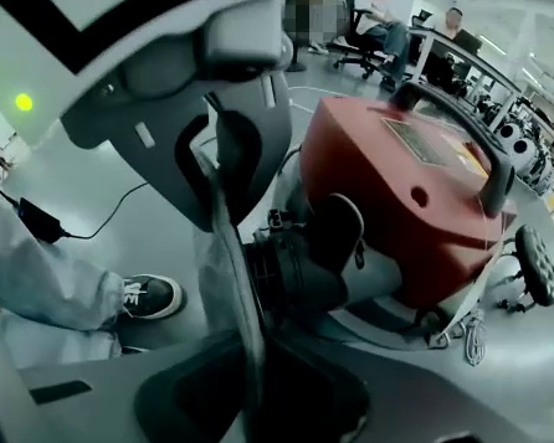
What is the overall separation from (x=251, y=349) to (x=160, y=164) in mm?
105

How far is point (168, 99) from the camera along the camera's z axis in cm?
6.3

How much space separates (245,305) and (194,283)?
47.3 centimetres

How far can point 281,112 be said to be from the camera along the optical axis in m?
0.09

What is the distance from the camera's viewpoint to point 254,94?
0.08 metres

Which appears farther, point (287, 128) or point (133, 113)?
point (287, 128)

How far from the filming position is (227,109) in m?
0.08

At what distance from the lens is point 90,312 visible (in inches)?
10.42

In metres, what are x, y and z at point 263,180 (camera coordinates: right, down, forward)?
(-0.008, -0.026, 0.118)

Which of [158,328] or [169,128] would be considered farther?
[158,328]

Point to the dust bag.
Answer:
[219,243]

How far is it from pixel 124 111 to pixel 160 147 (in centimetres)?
2.2

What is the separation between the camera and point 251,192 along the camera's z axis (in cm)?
12.0

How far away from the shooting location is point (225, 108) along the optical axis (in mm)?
78

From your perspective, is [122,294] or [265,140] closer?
[265,140]

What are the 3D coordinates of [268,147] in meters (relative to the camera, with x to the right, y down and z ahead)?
(-0.004, -0.042, 0.103)

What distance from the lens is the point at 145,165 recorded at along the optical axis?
0.08 m

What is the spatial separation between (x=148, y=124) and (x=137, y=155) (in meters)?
0.01
